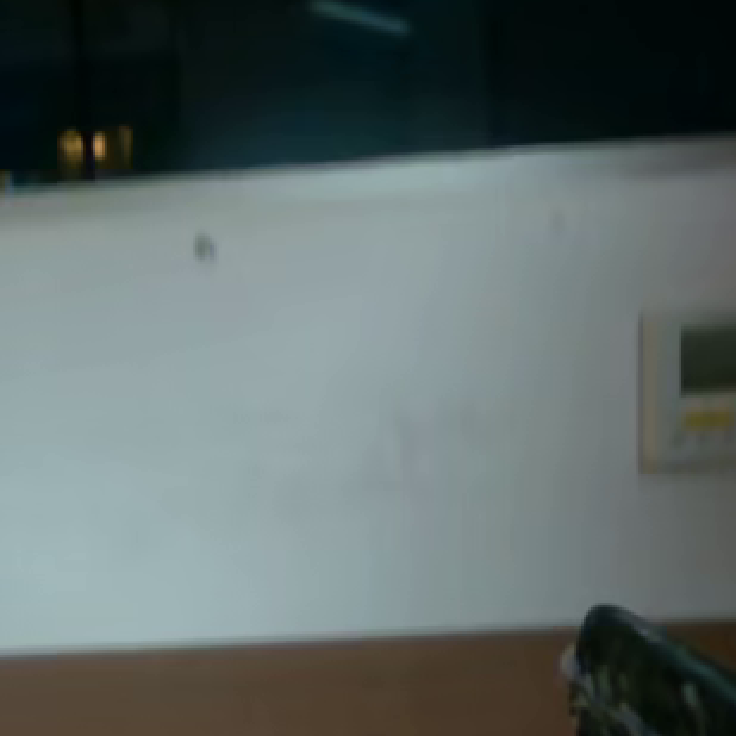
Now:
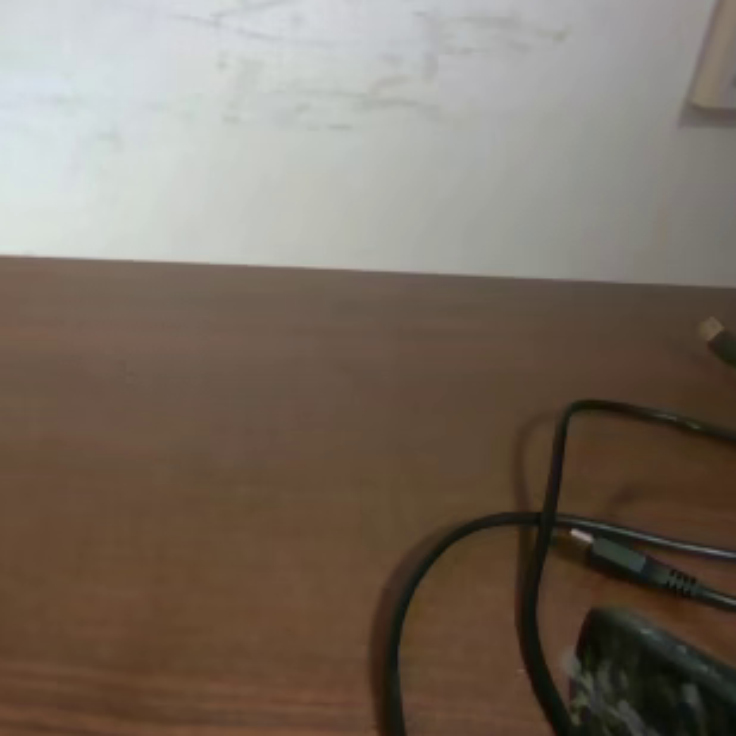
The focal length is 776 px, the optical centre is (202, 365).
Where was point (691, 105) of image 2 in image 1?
[645, 463]
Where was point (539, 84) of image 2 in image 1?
[510, 457]
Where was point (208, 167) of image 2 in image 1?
[234, 554]
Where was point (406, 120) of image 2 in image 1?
[401, 497]
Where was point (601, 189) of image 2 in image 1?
[589, 538]
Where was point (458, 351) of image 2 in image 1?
[489, 718]
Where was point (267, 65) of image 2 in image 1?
[275, 465]
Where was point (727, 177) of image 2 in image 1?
[700, 516]
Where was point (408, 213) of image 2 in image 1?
[419, 576]
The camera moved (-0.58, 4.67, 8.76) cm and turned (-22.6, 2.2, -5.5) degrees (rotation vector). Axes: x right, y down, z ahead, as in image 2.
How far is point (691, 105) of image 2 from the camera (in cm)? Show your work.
In image 1: (645, 463)
Lens distortion: small
With the camera's turn undone = (645, 463) rotated by (22.6, -2.2, 5.5) degrees = (617, 194)
Parallax in y = 194 − 105 = 89 px
Pixels from centre = 194 − 365 = -171 px
Depth = (focal length × move down − pixels from centre × move ahead) ÷ parallax = (776 × 4.67 − (-171) × 8.76) ÷ 89 = (3623.92 − (-1497.96)) ÷ 89 = 5121.88 ÷ 89 = 57.5 cm
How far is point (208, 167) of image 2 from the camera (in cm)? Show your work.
In image 1: (234, 554)
Lens distortion: small
With the camera's turn undone = (234, 554) rotated by (22.6, -2.2, 5.5) degrees = (200, 244)
Parallax in y = 244 − 167 = 77 px
Pixels from centre = 244 − 365 = -121 px
Depth = (focal length × move down − pixels from centre × move ahead) ÷ parallax = (776 × 4.67 − (-121) × 8.76) ÷ 77 = (3623.92 − (-1059.96)) ÷ 77 = 4683.88 ÷ 77 = 60.8 cm
